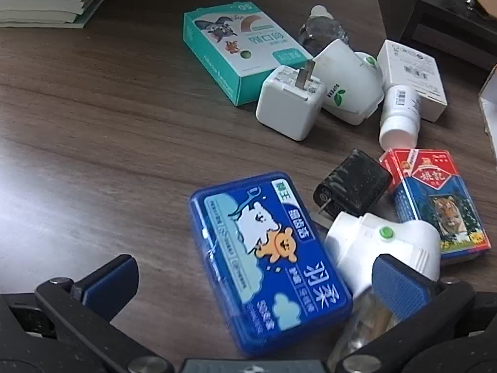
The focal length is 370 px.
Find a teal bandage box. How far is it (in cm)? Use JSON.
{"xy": [236, 47], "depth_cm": 26.7}
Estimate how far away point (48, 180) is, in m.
0.21
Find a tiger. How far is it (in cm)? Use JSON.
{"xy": [438, 203], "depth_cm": 22.6}
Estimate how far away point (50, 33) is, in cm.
29.9
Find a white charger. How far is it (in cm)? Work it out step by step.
Position in the image: (290, 103)
Endpoints: (264, 80), (320, 109)
Size in pixels = sqrt((320 - 264)^2 + (109 - 80)^2) = 63 px
Physical size: about 4.2 cm
Distance from the camera = focal length * physical size / size in pixels = 370 * 4.2 / 63 = 24.7 cm
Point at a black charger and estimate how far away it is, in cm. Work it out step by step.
Position in the image: (353, 188)
Endpoints: (333, 169), (372, 207)
Size in pixels = sqrt((372 - 333)^2 + (207 - 169)^2) = 54 px
Physical size: about 3.4 cm
Distance from the camera = focal length * physical size / size in pixels = 370 * 3.4 / 54 = 23.3 cm
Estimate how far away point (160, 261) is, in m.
0.19
